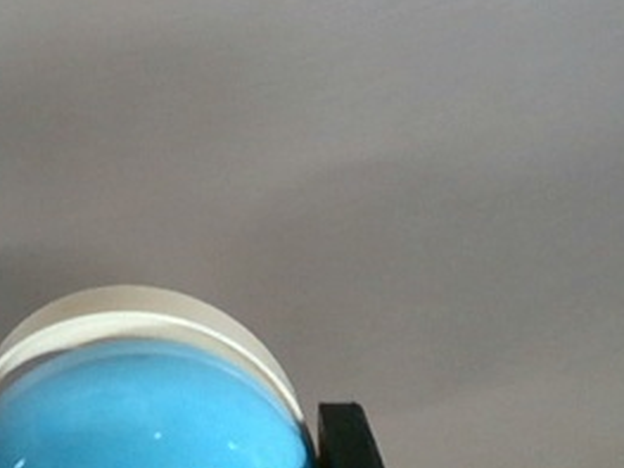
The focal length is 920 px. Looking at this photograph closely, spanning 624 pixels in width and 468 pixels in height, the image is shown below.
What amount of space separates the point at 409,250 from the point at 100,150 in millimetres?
85

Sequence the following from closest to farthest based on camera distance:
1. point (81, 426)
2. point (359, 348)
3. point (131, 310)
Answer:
point (81, 426), point (131, 310), point (359, 348)

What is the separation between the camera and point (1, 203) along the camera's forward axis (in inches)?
9.19

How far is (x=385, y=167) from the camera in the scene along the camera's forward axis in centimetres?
24.4

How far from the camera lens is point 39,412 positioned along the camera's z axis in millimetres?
129

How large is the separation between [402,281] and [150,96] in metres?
0.083

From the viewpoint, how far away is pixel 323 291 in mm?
251

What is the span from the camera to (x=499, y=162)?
24.7cm

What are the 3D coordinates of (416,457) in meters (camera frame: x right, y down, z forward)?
(0.028, 0.060, 0.266)

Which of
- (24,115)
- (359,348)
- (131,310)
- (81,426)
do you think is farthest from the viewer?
(359,348)

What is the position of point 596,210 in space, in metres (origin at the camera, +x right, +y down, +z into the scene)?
(0.074, -0.007, 0.254)

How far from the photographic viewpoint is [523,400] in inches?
10.45

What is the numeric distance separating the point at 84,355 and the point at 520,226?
147 millimetres

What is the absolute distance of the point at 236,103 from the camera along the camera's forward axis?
0.235 meters

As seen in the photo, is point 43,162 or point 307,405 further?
point 307,405

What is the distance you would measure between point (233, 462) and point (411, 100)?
5.27 inches

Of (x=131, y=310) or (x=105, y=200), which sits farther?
(x=105, y=200)

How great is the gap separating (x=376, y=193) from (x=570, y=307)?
0.062 metres

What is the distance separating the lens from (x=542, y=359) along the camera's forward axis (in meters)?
0.263

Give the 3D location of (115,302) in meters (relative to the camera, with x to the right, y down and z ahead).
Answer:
(-0.032, 0.011, 0.150)

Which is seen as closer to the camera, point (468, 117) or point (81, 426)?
point (81, 426)

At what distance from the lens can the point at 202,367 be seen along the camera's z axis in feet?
0.449
